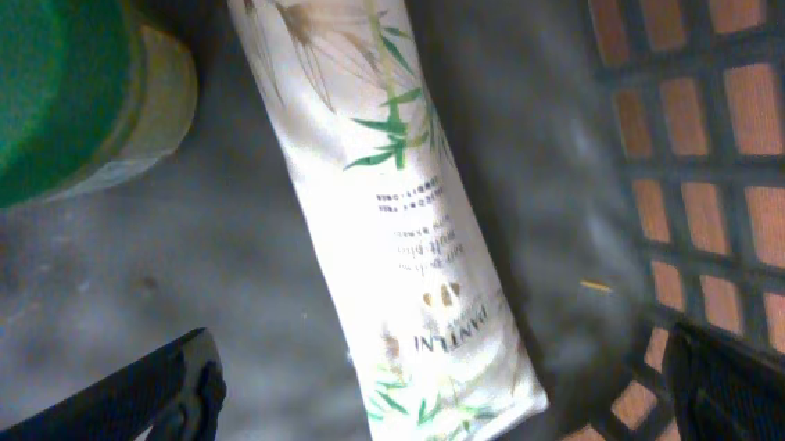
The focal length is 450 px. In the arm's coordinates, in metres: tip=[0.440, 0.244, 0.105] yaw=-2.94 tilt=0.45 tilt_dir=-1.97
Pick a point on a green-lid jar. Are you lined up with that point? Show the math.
Green-lid jar: at (97, 71)
Going straight down, the gripper lands at: (403, 289)
Gap right in the picture ≈ -0.062 m
Gap up in the picture ≈ 0.056 m
Picture right, in the arm's axes = (cos(yaw), sin(yaw)) = (cos(-2.94), sin(-2.94)) = (-0.980, -0.200)
Picture up, in the arm's axes = (-sin(yaw), cos(yaw)) = (0.200, -0.980)
Move = gap right · picture right + gap up · picture up = -0.062 · (-0.980, -0.200) + 0.056 · (0.200, -0.980) = (0.072, -0.042) m
Target = tip + move = (0.440, 0.244) + (0.072, -0.042) = (0.512, 0.202) m
Distance to move = √(0.072² + (-0.042)²) = 0.083 m
Lined up (within 0.02 m)? 0.083 ≥ 0.02, so no
